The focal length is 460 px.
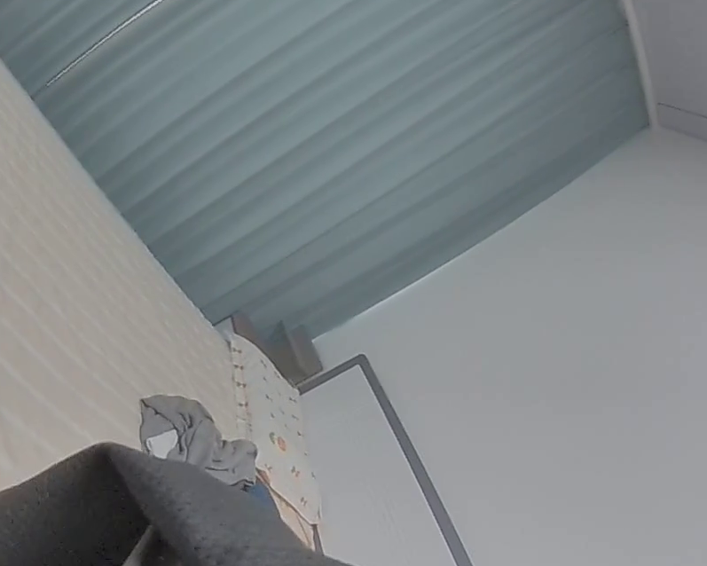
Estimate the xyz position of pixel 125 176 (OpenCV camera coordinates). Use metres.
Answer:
(-0.898, -0.439, 1.664)

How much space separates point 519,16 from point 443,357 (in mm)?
1527

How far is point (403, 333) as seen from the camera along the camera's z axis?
2.169 meters

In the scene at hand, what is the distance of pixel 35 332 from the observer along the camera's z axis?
68.0cm

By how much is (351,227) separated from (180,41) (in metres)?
1.093

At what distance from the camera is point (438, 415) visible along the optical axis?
1.745 m

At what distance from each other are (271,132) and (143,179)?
560 mm

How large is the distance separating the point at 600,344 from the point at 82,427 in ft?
5.598

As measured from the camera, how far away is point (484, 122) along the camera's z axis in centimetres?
212.1

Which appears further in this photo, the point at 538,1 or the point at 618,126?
the point at 618,126

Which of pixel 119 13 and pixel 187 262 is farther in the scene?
pixel 187 262

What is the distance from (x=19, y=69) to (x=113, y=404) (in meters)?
1.394

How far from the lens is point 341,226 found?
83.47 inches

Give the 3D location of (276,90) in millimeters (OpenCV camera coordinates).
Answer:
(-277, -764, 1729)

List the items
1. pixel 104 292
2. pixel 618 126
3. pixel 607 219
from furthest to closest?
pixel 618 126 → pixel 607 219 → pixel 104 292

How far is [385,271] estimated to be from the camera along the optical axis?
233.3 cm

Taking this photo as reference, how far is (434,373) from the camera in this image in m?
1.910

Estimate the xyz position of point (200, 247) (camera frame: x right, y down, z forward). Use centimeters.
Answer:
(-66.0, -15.8, 192.5)

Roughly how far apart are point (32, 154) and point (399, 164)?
1.516m

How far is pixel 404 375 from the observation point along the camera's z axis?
1.964 meters

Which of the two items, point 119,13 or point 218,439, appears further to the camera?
point 119,13

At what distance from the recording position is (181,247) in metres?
1.893

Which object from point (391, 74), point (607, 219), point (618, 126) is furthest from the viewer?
point (618, 126)
